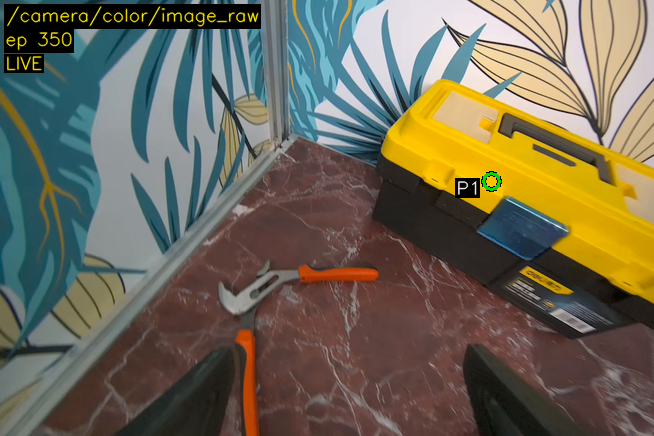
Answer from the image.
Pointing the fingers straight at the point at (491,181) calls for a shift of 15.3cm right and 0.2cm up.
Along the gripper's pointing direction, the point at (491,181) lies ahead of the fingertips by 18.6cm.
